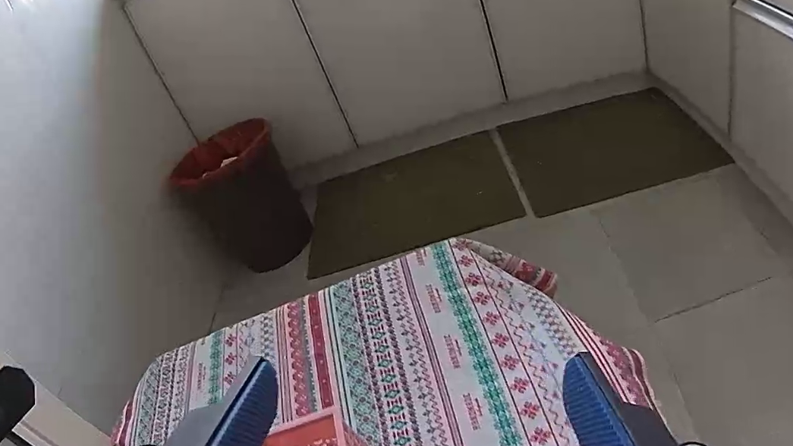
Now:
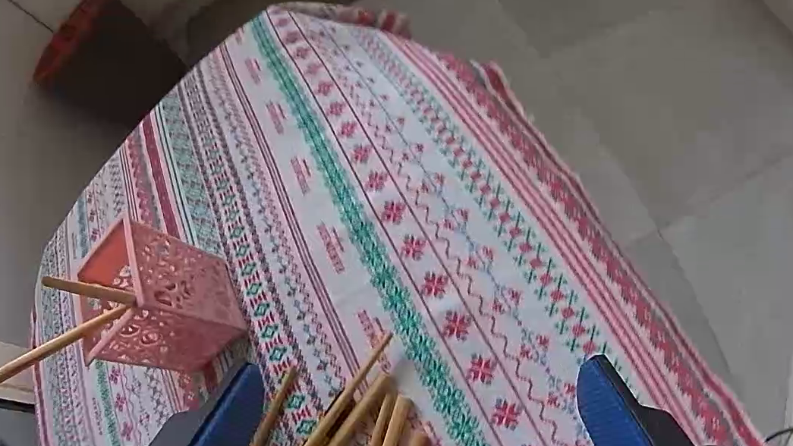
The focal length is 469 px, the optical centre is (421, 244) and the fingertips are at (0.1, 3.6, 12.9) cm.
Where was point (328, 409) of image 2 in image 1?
out of view
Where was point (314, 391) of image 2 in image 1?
out of view
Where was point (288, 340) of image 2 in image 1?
out of view
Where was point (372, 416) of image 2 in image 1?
out of view
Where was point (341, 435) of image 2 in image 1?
out of view
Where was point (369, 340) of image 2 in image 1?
out of view
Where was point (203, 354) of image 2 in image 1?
out of view
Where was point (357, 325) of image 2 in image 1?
out of view
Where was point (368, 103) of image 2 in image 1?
[539, 367]
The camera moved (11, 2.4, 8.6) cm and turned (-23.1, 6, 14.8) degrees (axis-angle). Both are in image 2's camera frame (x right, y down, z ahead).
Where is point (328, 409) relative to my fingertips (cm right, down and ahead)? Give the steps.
In image 1: out of view, so can't triangulate
Depth by eye ≈ 27.1 cm
Right of the camera ≈ -5.7 cm
Down from the camera ≈ 10.1 cm
Offset = (right, down, depth) - fingertips = (-5.7, 10.1, 27.1) - (0.1, 3.6, 12.9) = (-5.8, 6.5, 14.2) cm
Between the fingers? no
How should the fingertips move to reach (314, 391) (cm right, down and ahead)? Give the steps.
In image 1: out of view, so can't triangulate
Depth by eye ≈ 28.6 cm
Right of the camera ≈ -6.9 cm
Down from the camera ≈ 9.5 cm
Offset = (right, down, depth) - fingertips = (-6.9, 9.5, 28.6) - (0.1, 3.6, 12.9) = (-7.0, 5.9, 15.7) cm
Between the fingers? no
